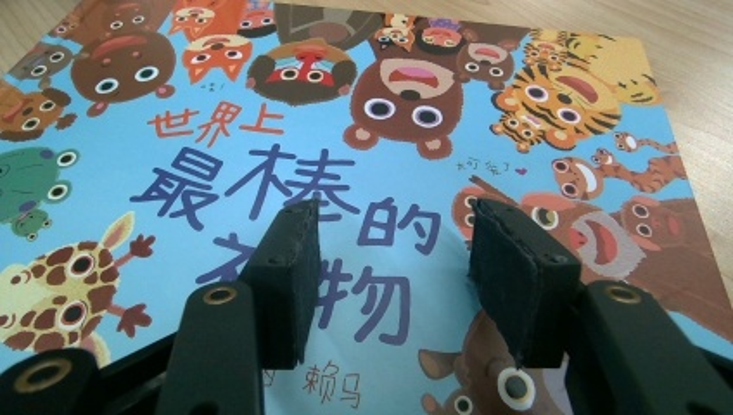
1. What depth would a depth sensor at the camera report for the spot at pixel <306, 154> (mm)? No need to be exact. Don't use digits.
One hundred thirty-three millimetres
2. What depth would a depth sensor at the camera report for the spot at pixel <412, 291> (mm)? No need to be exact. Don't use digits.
One hundred six millimetres
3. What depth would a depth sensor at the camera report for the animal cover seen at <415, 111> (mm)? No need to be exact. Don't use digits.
One hundred forty-three millimetres
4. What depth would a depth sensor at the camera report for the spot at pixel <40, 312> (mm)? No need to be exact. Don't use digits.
One hundred four millimetres
